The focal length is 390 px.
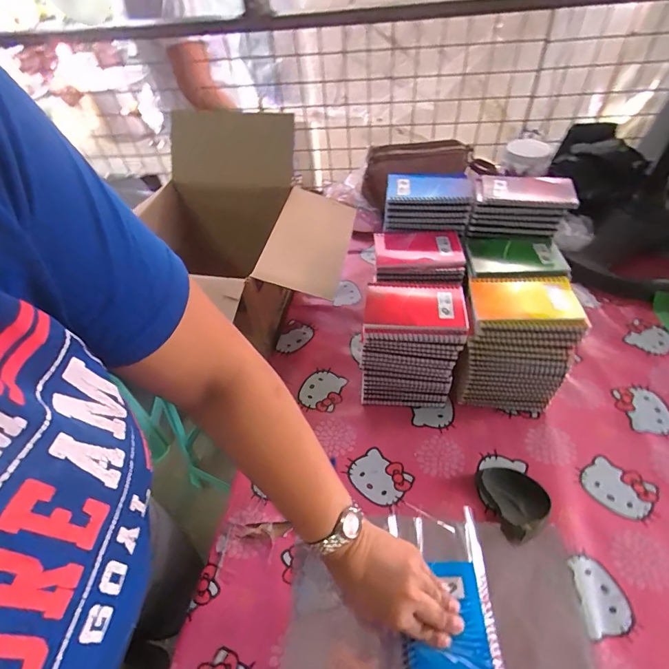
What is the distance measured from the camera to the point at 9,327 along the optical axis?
0.18 m

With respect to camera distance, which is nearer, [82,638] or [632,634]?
[82,638]

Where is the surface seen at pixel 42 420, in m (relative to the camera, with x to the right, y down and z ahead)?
(-0.136, 0.040, 0.182)

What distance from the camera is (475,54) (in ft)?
3.16

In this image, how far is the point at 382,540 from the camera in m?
0.39

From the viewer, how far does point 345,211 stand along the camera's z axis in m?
0.81

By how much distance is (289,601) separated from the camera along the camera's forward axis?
1.544ft

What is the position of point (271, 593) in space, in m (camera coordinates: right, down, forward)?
(-0.076, 0.314, 0.476)

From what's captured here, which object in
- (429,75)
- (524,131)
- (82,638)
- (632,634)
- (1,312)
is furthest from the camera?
(524,131)

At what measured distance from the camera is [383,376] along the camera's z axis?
600mm

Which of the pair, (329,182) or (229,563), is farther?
(329,182)

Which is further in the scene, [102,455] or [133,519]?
[133,519]

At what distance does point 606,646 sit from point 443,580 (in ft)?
0.60

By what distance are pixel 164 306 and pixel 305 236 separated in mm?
508

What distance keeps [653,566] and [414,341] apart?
38.2cm

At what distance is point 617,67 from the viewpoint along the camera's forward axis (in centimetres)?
90.9

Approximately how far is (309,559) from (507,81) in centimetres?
110.1

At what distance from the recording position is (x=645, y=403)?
0.60 metres

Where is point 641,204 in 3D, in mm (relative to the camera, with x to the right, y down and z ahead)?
(666, -283, 852)

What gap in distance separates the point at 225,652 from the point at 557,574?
395mm

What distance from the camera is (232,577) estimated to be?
1.603 ft

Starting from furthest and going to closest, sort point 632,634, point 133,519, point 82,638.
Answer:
point 632,634
point 133,519
point 82,638

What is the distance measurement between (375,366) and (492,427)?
201mm
